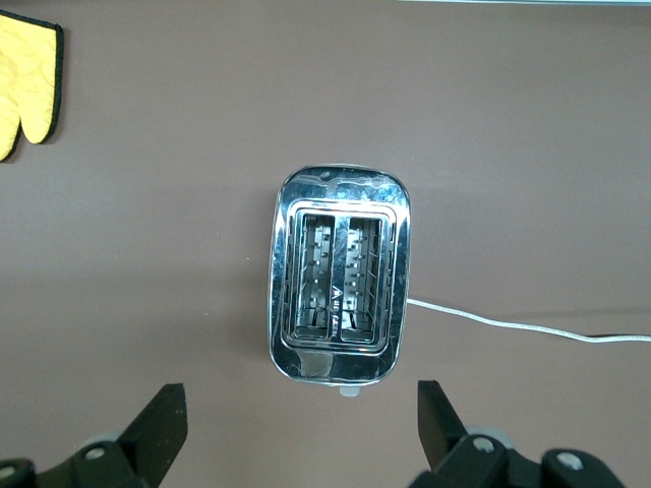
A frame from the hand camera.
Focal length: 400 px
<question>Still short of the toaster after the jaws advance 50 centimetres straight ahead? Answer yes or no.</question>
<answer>no</answer>
